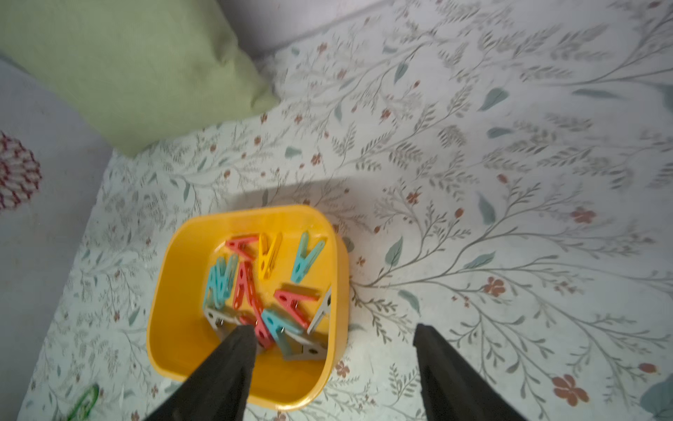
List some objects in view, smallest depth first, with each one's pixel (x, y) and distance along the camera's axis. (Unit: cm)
1. gray clothespin: [311, 349], 25.6 cm
2. gray clothespin: [324, 308], 26.3 cm
3. teal clothespin: [275, 323], 27.5 cm
4. red clothespin: [290, 301], 27.6 cm
5. red clothespin: [264, 337], 27.9 cm
6. teal clothespin: [303, 263], 28.3 cm
7. yellow plastic basket: [180, 337], 30.0 cm
8. red clothespin: [244, 283], 30.9 cm
9. yellow clothespin: [267, 255], 31.3 cm
10. gray clothespin: [217, 319], 31.7 cm
11. teal clothespin: [219, 283], 32.8 cm
12. red clothespin: [237, 246], 33.3 cm
13. green pillow: [142, 73], 33.8 cm

